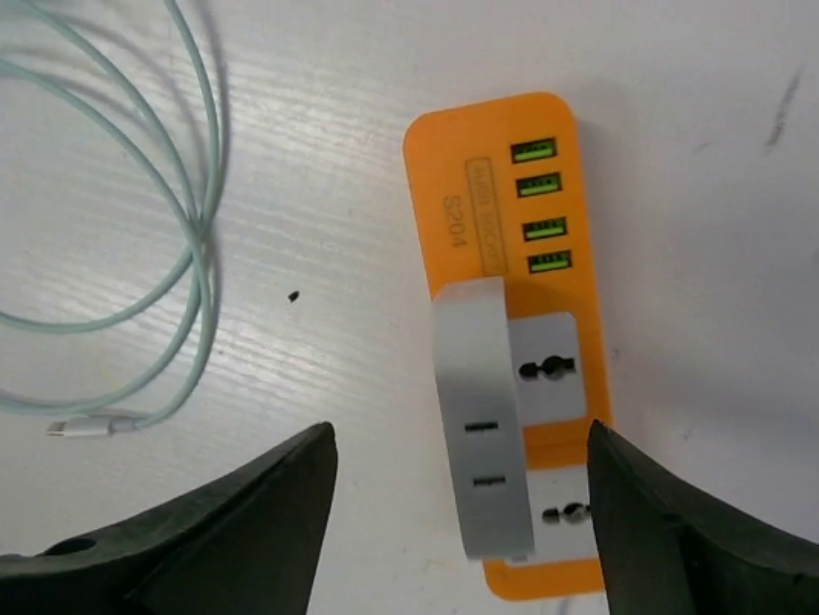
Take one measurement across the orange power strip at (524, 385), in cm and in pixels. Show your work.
Real size ≈ 15.5 cm
Edge pixels: (484, 101), (555, 596)
Size in the image = sqrt((555 - 484)^2 + (596 - 101)^2) = 500 px
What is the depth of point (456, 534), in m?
0.23
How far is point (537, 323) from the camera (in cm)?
17.6
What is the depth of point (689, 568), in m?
0.07
